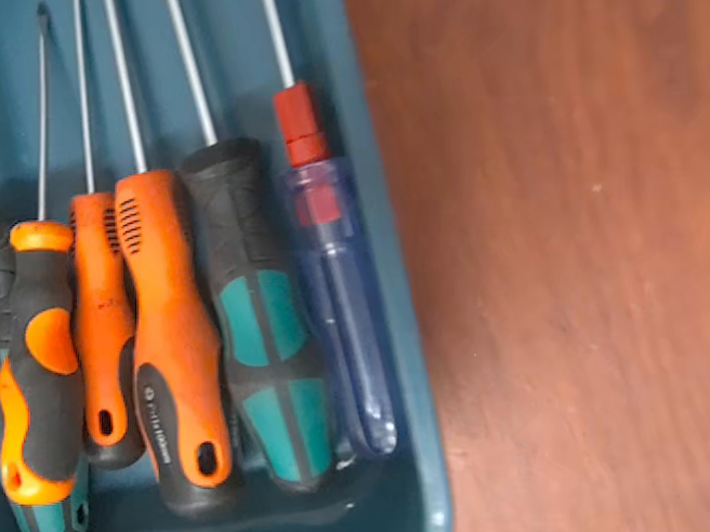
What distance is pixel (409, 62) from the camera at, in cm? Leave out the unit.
21.9
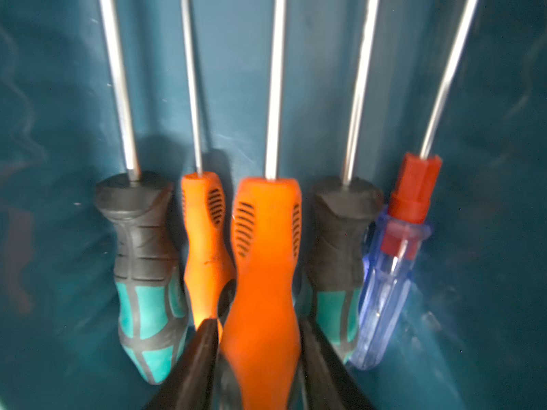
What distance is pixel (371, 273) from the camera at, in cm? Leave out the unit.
10.5
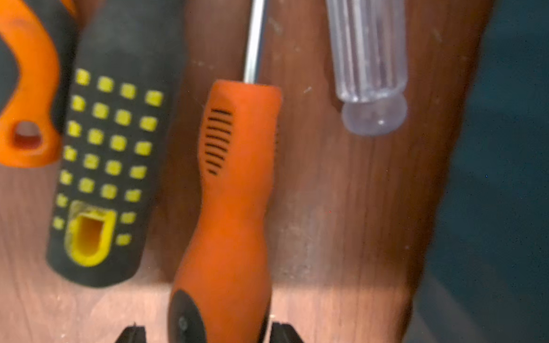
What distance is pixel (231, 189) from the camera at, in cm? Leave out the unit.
8.4
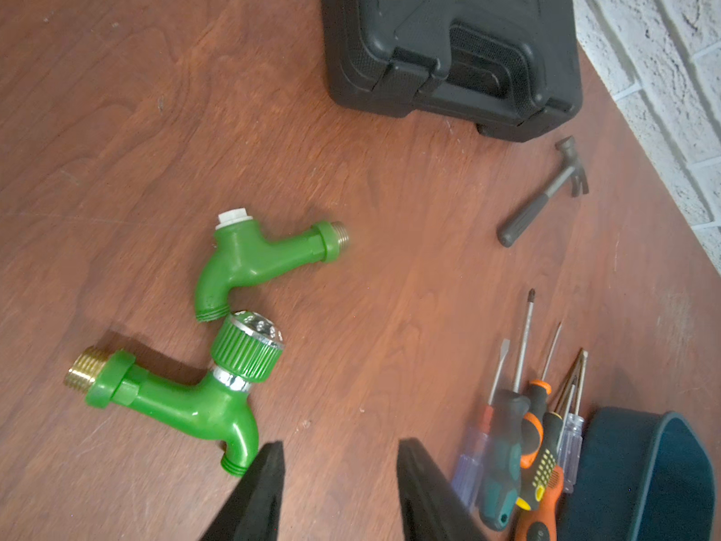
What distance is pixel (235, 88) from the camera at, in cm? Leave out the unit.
20.4
